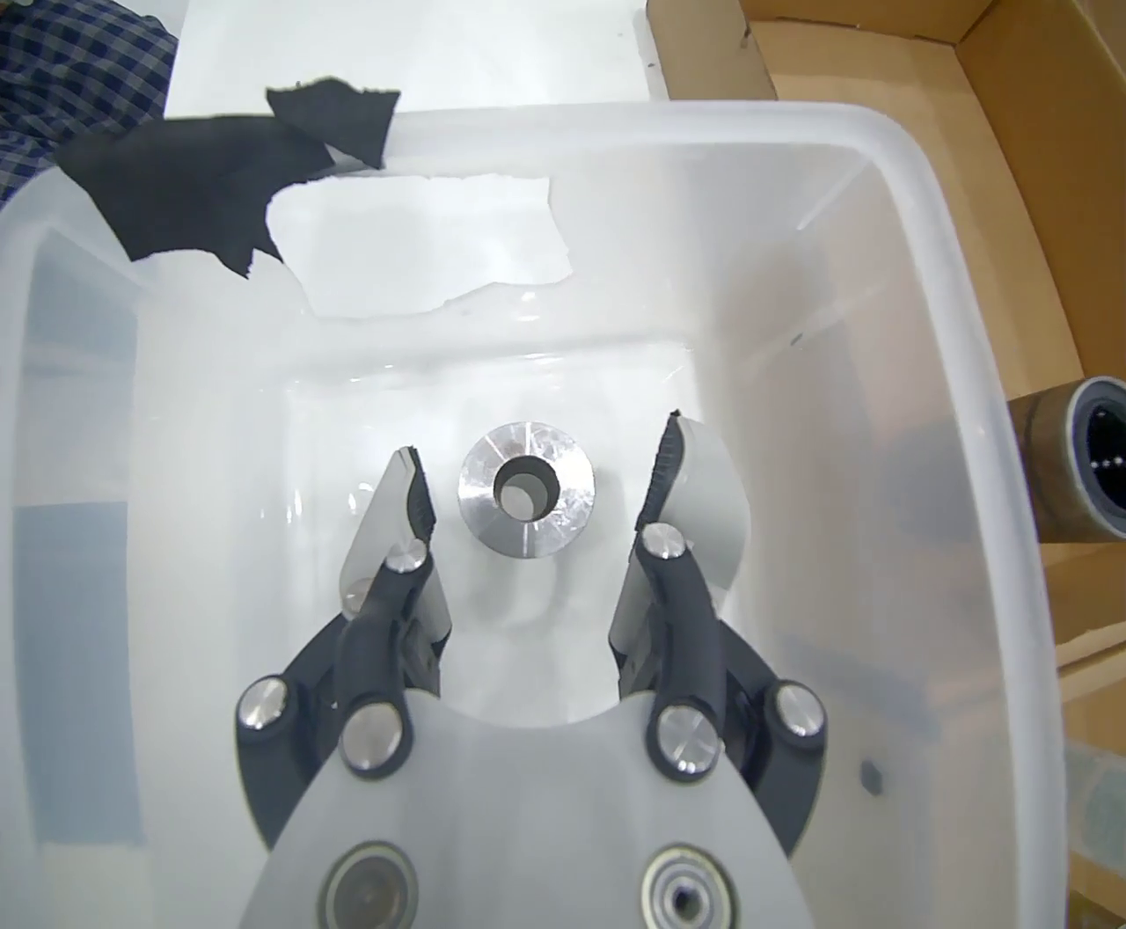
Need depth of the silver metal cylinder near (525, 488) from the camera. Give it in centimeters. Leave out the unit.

12

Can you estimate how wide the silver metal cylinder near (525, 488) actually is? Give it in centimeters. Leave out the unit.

4

